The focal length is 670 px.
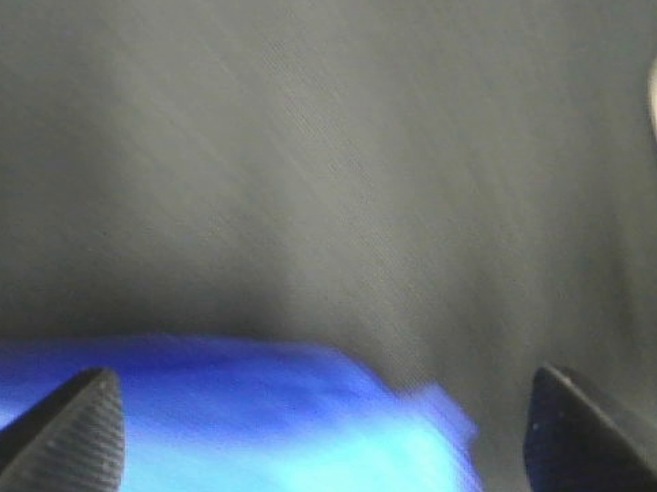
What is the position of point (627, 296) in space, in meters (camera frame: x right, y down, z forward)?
(0.180, 0.031, 0.409)

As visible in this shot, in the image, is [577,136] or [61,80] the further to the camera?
[577,136]

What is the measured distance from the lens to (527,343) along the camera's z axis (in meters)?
0.36

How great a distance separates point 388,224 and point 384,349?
5.8 cm

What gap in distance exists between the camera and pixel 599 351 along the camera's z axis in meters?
0.39

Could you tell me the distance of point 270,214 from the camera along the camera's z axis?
0.916ft

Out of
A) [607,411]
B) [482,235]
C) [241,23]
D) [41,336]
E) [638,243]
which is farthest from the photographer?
[638,243]

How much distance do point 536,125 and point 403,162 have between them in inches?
3.97

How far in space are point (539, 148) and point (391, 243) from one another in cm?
12.1

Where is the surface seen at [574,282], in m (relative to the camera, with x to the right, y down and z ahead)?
(0.140, 0.020, 0.383)

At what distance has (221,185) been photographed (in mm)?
268

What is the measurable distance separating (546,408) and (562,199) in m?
0.29

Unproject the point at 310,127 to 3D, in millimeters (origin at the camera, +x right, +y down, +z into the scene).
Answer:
(-8, -52, 294)

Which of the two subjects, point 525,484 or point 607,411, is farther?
point 525,484

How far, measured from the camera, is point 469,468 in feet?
1.07

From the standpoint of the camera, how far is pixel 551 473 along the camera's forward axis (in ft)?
0.36

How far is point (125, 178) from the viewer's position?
247 mm

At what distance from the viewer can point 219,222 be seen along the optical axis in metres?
0.27

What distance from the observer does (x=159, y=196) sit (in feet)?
0.83

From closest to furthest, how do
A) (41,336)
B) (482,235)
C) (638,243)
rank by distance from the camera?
1. (41,336)
2. (482,235)
3. (638,243)

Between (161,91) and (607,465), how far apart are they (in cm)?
21.3

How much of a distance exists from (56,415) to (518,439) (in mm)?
296

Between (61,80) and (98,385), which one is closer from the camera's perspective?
(98,385)
